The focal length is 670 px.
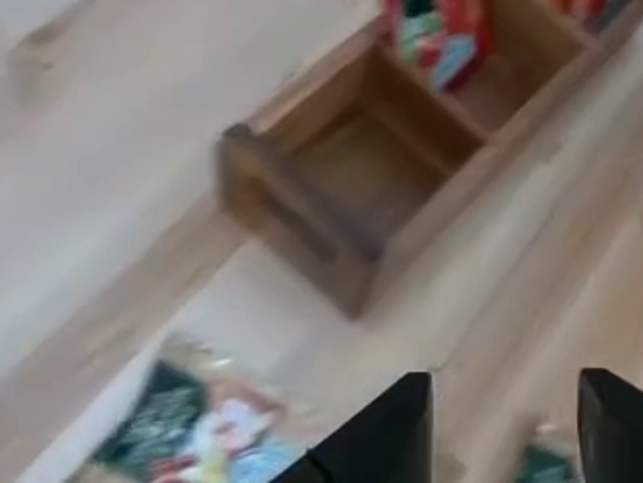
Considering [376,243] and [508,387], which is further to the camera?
[508,387]

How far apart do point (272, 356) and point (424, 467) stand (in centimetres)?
18.9

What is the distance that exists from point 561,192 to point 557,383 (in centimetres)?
9.7

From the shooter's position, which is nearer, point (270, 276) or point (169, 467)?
point (169, 467)

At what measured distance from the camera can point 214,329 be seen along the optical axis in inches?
10.98

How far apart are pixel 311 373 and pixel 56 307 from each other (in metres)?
0.100

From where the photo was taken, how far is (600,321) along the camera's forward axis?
0.293m

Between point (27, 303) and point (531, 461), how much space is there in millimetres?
208

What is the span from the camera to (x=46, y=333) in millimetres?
274

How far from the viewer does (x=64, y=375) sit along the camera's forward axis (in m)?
0.268

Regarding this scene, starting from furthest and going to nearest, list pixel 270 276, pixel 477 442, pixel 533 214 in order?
pixel 533 214
pixel 270 276
pixel 477 442

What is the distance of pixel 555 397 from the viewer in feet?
0.909

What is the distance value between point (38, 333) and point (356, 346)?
0.396 feet

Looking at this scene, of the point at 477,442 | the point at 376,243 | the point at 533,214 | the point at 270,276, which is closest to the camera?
the point at 376,243

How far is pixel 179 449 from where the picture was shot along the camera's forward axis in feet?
0.838

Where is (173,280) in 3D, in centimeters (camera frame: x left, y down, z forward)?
(5.8, 1.6, 28.6)

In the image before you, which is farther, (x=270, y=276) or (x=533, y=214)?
(x=533, y=214)

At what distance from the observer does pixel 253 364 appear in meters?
0.274

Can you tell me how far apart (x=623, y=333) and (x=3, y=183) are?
27.3cm

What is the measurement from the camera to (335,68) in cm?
27.3

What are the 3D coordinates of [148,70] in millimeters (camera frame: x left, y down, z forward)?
(74, -75, 322)

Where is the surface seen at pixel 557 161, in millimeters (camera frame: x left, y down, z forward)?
(-119, -41, 324)

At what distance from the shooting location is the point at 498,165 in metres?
0.291
